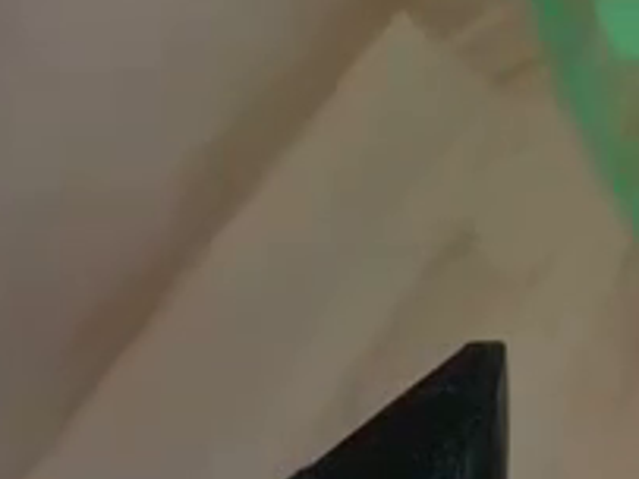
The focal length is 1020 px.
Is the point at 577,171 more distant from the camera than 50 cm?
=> No.
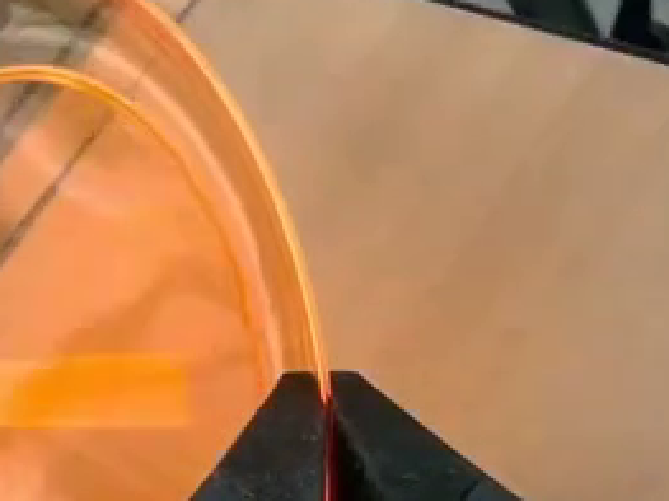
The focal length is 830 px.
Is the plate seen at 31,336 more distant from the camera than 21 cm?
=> No.
